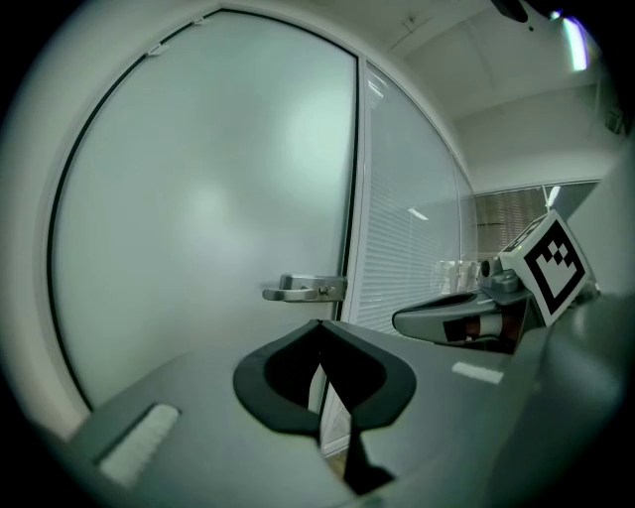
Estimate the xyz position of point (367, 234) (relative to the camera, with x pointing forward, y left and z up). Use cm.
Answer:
(44.5, -15.0, 5.5)

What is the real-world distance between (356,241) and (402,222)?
265 millimetres

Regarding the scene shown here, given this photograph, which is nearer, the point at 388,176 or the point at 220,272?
the point at 220,272

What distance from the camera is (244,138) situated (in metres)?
0.290

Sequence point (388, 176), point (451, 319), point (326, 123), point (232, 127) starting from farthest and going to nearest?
point (388, 176)
point (326, 123)
point (232, 127)
point (451, 319)

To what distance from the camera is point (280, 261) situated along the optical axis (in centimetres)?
34.4

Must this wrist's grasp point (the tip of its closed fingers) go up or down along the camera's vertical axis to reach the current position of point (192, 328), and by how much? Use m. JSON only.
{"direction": "down", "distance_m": 0.114}

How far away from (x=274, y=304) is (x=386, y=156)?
0.643 metres

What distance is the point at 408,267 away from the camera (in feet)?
1.835

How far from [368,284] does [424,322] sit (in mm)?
343

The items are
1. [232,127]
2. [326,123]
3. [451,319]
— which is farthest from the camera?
[326,123]

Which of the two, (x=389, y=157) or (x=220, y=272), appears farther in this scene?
(x=389, y=157)

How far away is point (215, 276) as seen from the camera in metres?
0.278

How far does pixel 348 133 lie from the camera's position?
430 mm

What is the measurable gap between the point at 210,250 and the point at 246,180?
0.174m

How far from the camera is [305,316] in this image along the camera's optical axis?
0.373 metres

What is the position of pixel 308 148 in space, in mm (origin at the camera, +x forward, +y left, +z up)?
(366, 30, 290)

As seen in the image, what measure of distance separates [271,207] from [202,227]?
0.155 m

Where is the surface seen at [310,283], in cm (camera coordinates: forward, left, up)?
(36.2, 2.1, -7.5)

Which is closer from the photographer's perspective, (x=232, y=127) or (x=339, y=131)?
(x=232, y=127)

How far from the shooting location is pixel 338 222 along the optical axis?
41.7cm

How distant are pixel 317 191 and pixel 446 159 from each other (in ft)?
4.566

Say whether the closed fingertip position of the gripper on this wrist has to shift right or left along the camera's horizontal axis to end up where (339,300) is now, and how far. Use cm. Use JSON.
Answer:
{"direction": "right", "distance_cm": 5.0}

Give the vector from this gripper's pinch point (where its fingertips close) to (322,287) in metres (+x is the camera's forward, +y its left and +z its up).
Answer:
(0.266, -0.003, -0.035)

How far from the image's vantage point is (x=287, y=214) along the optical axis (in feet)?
1.147

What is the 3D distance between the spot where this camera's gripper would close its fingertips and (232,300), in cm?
27.4

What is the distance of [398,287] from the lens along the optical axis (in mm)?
530
